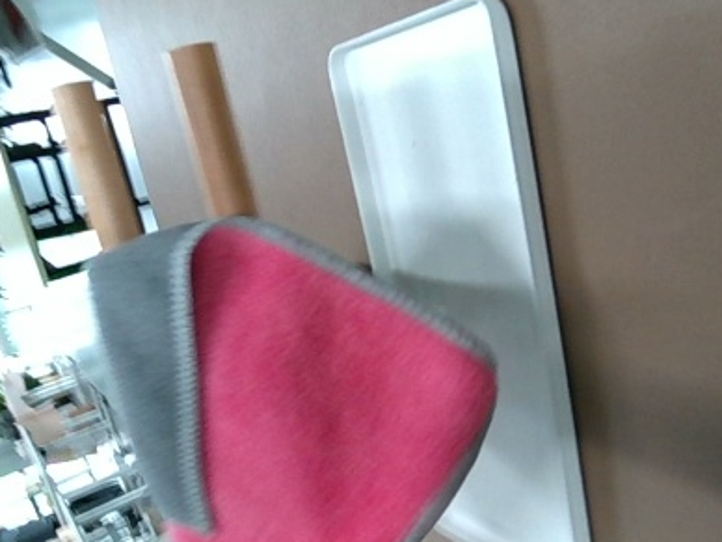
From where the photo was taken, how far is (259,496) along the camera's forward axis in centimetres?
23.7

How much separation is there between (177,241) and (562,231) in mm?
127

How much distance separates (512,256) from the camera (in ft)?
0.877

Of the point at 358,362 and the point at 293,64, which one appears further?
the point at 293,64

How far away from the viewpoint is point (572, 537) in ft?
0.914

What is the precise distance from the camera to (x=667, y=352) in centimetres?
22.5

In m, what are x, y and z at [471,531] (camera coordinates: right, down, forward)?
(0.055, 0.129, 0.349)

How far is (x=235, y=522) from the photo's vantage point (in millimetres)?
242

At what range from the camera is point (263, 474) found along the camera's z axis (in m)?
0.235

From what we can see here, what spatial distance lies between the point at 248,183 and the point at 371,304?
0.173 feet

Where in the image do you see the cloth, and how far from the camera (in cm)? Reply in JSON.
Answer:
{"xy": [306, 442], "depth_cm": 23.1}

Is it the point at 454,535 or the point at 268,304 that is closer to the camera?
the point at 268,304

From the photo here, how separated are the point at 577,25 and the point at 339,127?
14.6 cm

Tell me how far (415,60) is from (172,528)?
0.196m

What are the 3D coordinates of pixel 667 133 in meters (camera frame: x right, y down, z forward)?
(0.085, -0.038, 0.204)

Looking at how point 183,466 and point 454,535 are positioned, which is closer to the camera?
point 183,466

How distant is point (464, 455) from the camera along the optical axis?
0.221 metres

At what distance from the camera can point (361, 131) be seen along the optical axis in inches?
12.79
